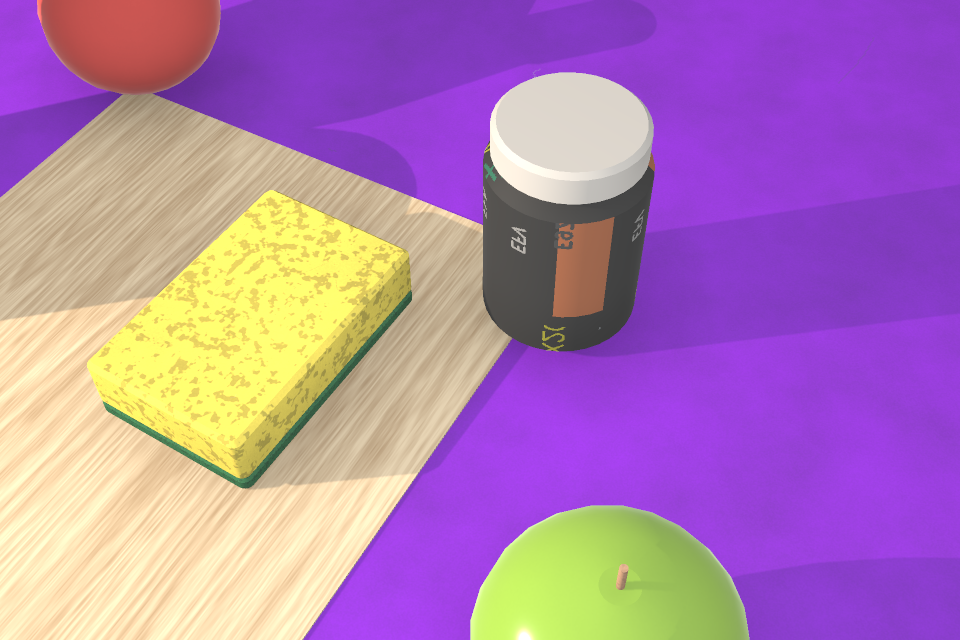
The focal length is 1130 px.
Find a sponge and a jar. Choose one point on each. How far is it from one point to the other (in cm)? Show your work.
Sponge: pixel (253, 336), depth ≈ 42.2 cm
Jar: pixel (565, 209), depth ≈ 39.2 cm
Gap in the image plane ≈ 12.2 cm
Depth gap = 42.2 - 39.2 = 3.0 cm
Straight-line distance = √(gap in the image plane² + depth gap²) = √(12.2² + 3.0²) = 12.6 cm
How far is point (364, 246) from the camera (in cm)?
45.2
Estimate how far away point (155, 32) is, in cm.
51.0
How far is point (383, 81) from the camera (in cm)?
56.6
